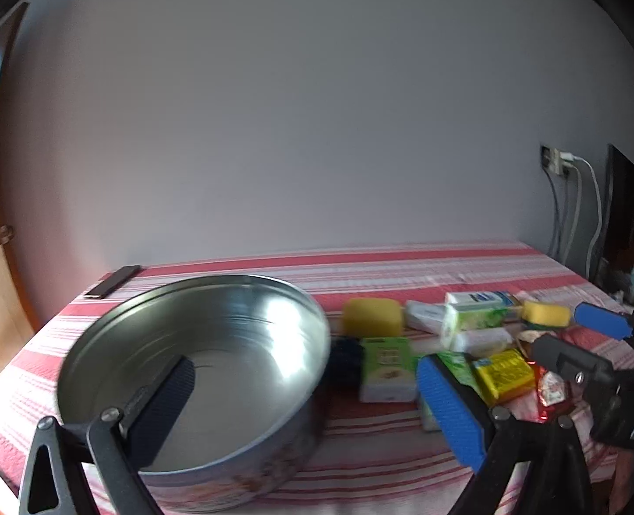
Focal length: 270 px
The dark flat bar near <114, 282> has a depth from the camera of 45.9 cm.
From the lens, the striped cloth near <401, 270> is about 46.2 cm away.
The camera depth at the surface at <179, 343> is 27.4 cm.
Measured from the camera, the surface at <249, 404> is 20.1 cm away.
The surface at <384, 65> is at a depth of 44.9 cm.
Relative to the camera, the surface at <501, 327> sits at a depth of 23.1 cm.
Measured from the camera, the surface at <295, 108> is 47.3 cm away.
Of the surface at <321, 159> and the surface at <423, 431>, the more distant from the viewpoint is the surface at <321, 159>.
